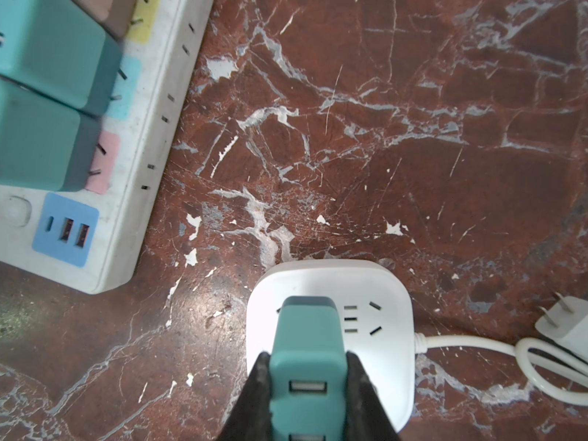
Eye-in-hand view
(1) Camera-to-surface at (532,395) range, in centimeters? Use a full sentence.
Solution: From where the picture was taken, the surface at (532,395) is about 16.5 cm away.
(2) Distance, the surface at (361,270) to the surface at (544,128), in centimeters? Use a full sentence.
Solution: The surface at (361,270) and the surface at (544,128) sit about 15.5 cm from each other.
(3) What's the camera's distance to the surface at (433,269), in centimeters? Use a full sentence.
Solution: The surface at (433,269) is at a depth of 16.7 cm.
